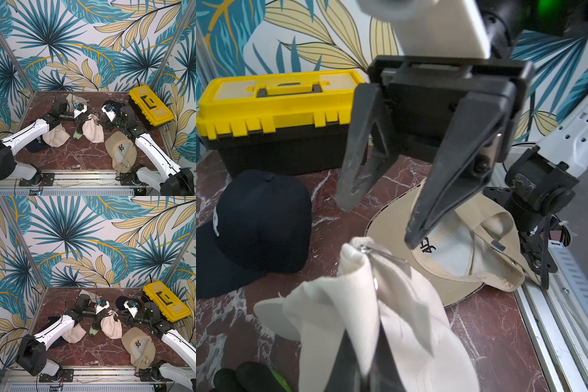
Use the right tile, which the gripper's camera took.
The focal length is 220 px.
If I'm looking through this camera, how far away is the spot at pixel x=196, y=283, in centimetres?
30.6 centimetres
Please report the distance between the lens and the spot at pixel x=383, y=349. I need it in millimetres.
67 millimetres
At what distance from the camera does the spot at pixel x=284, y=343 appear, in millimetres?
288 millimetres
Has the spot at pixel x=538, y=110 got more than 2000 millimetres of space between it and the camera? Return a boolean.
false
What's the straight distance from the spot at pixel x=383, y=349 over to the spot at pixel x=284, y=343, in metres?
0.304 metres
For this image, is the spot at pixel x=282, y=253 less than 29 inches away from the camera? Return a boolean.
true
